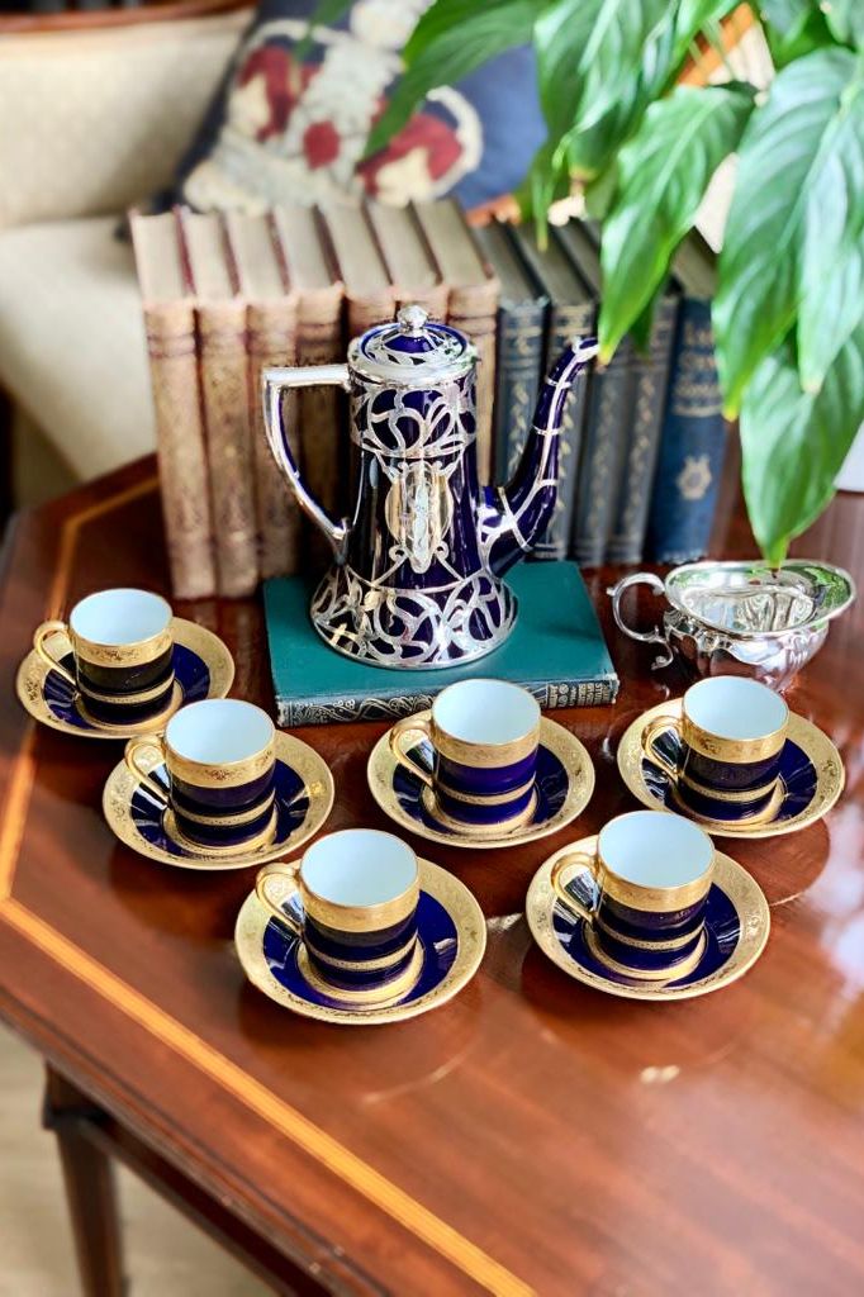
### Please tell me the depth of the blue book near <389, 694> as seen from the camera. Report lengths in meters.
1.108 meters.

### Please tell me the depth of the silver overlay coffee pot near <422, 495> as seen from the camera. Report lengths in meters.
1.089 meters.

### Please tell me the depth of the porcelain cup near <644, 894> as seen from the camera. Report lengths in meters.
0.957 meters.

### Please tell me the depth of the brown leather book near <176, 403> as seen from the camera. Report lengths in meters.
1.142 meters.

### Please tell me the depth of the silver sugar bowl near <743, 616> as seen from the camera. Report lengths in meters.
1.178 meters.

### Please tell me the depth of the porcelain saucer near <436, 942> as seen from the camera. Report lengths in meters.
0.990 meters.

